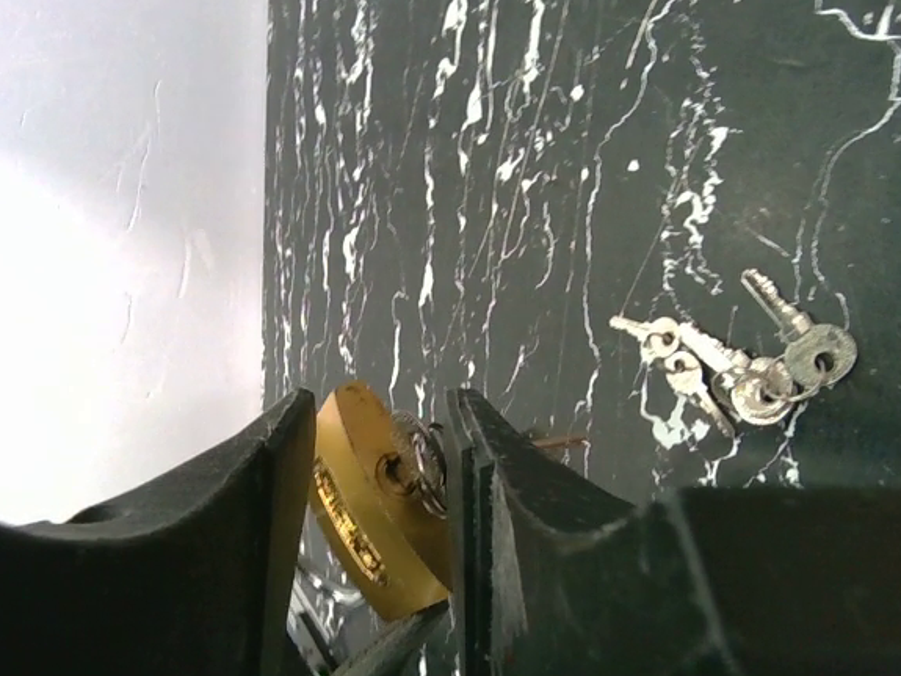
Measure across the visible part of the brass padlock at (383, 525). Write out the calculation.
Physical size ≈ 5.6 cm
Opposite edges: (323, 408), (425, 605)
Size in the image = √((425 − 323)² + (605 − 408)²) = 222 px
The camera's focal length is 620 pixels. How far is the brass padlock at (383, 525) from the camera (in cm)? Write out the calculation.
Distance from the camera = focal length × physical size ÷ size in the image = 620 × 5.6 ÷ 222 = 15.6 cm
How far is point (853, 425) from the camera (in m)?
0.175
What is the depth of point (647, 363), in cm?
23.9
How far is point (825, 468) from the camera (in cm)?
18.2
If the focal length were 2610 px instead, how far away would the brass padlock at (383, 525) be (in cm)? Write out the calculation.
Distance from the camera = focal length × physical size ÷ size in the image = 2610 × 5.6 ÷ 222 = 65.8 cm
